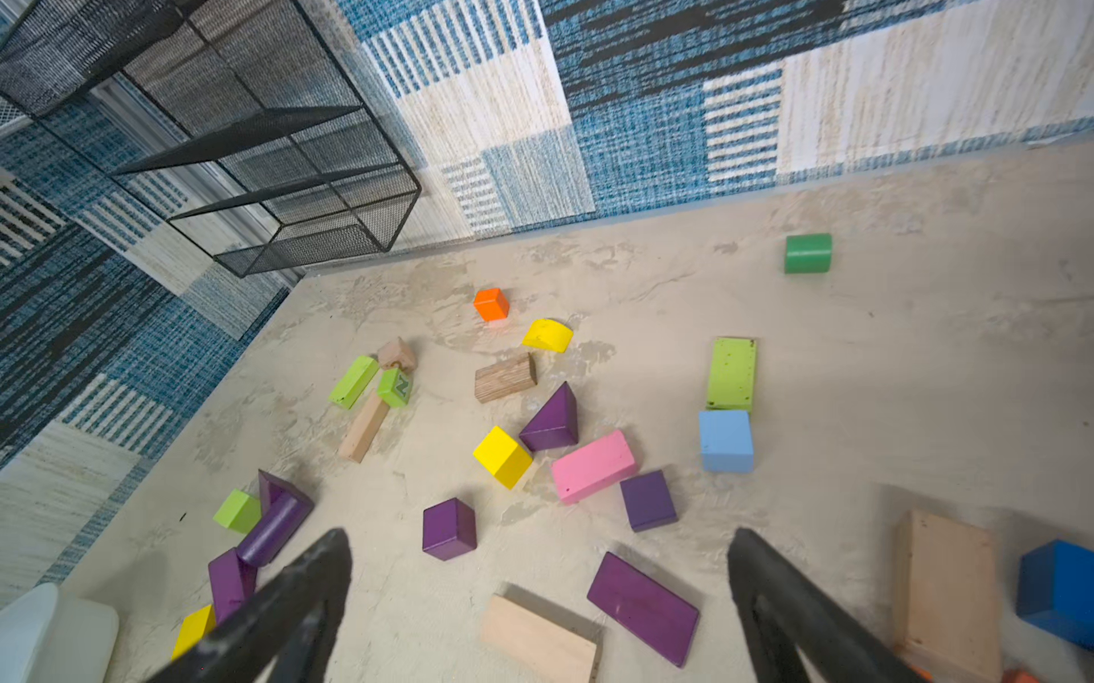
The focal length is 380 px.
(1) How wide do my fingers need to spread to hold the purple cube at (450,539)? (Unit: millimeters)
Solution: Approximately 40 millimetres.
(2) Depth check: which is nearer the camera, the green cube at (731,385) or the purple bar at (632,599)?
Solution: Going with the purple bar.
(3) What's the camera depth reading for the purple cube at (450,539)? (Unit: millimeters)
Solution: The purple cube at (450,539) sits about 278 millimetres away.
